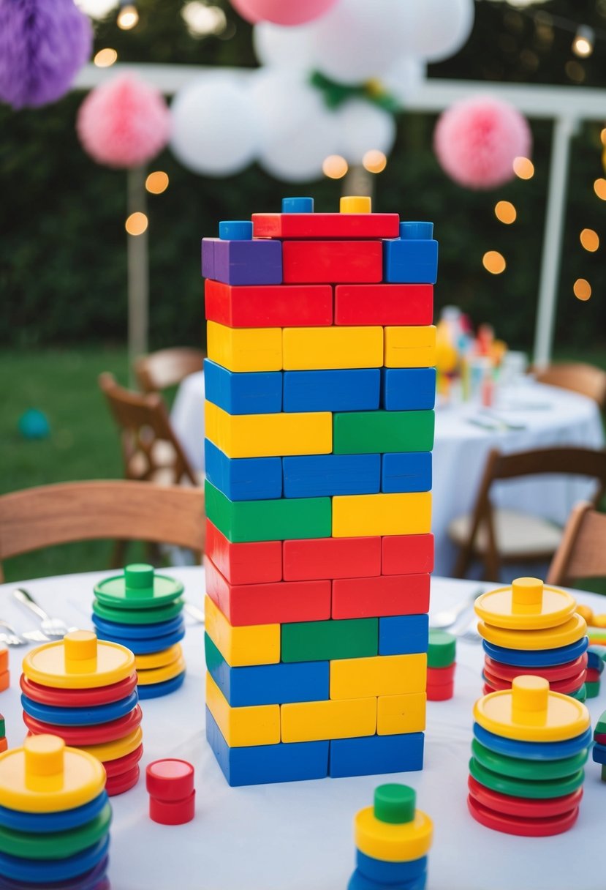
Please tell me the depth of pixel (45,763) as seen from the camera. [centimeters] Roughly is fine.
about 144 centimeters
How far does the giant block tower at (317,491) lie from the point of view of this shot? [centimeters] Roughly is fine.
about 166 centimeters
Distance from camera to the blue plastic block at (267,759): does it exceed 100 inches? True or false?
false
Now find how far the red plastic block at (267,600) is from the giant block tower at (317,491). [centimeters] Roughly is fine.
about 13 centimeters
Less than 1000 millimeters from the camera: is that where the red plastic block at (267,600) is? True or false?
false
